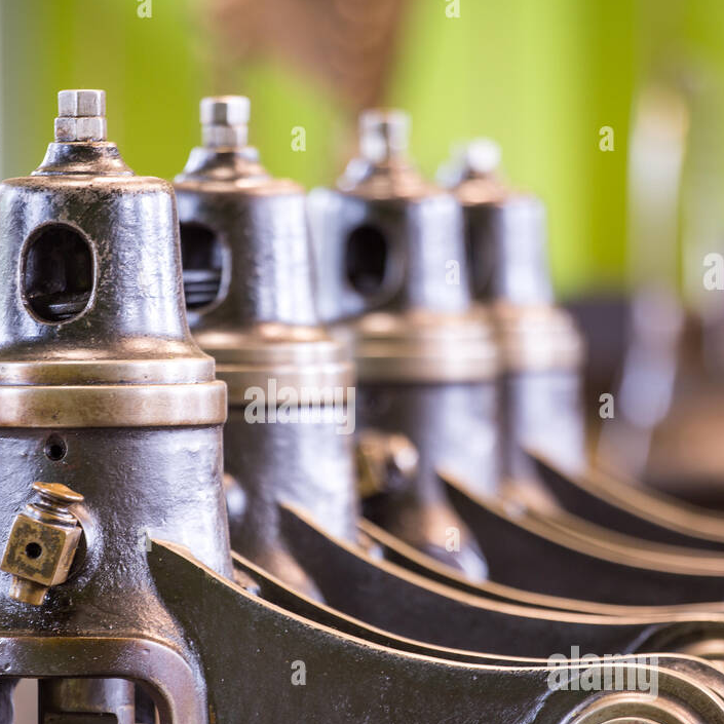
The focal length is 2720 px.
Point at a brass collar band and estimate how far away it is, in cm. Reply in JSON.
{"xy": [84, 407], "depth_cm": 98.3}
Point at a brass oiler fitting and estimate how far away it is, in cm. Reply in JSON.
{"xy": [42, 542], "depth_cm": 97.1}
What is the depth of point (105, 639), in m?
0.983
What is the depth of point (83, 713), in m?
1.031
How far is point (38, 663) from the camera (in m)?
0.978
